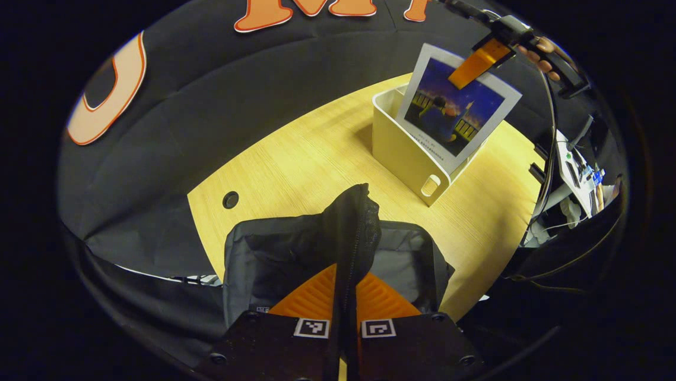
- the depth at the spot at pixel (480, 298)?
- Approx. 32.1 cm.
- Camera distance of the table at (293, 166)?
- Approx. 53.7 cm.
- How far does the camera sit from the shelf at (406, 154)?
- Approx. 39.0 cm.
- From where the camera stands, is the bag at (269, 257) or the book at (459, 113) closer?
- The book.
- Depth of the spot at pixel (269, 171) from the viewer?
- Approx. 53.6 cm.
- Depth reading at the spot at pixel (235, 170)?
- Approx. 55.3 cm.
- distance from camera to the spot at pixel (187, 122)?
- Approx. 33.7 cm.
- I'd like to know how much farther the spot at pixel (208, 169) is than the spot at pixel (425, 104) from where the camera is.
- Approx. 21.7 cm.
